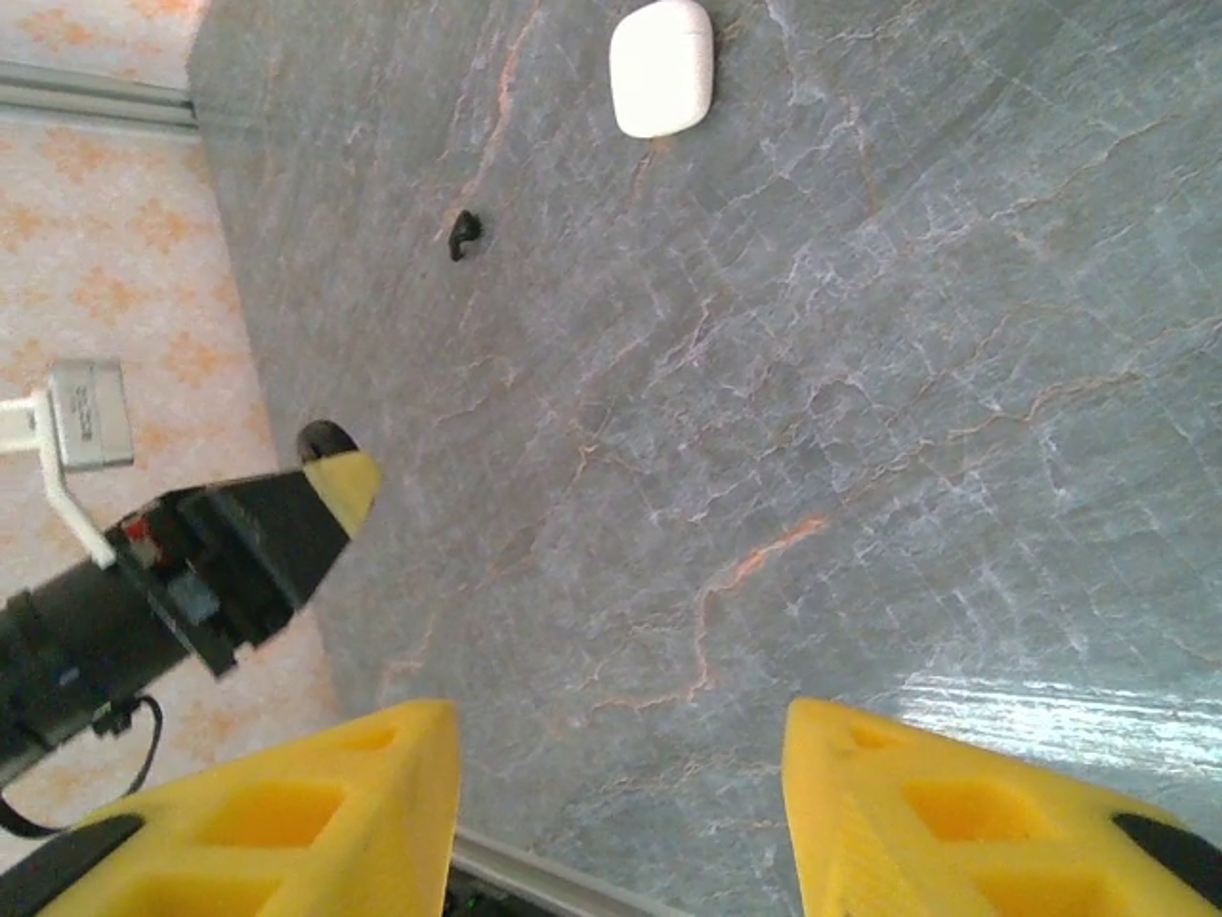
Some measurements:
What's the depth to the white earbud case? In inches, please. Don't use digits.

Eleven inches.

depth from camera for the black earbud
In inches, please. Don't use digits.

Sixteen inches.

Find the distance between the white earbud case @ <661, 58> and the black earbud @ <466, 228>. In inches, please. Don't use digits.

Six inches.

